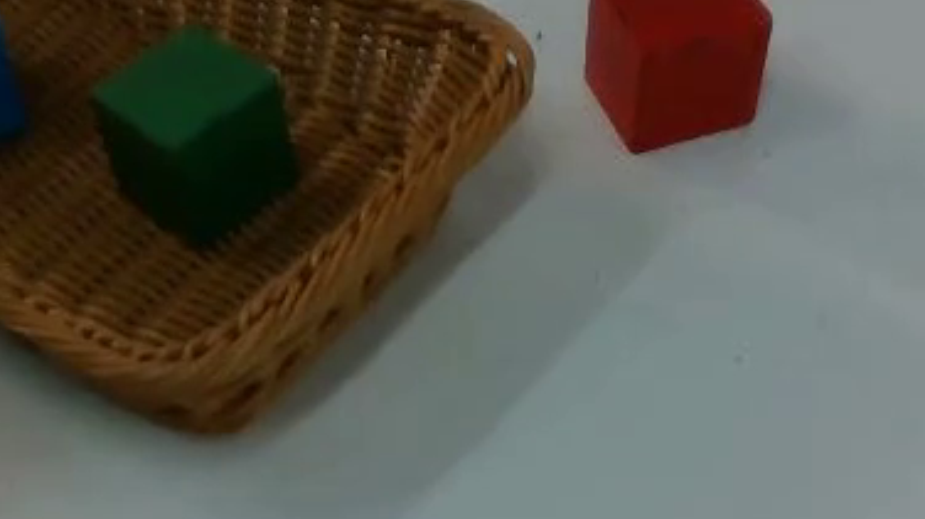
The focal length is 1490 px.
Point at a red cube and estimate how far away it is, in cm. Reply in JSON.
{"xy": [675, 45], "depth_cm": 52.3}
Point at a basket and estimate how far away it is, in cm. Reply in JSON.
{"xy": [230, 387], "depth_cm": 46.1}
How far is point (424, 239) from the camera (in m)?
0.52
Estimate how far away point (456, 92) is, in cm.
52.3
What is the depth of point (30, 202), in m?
0.56
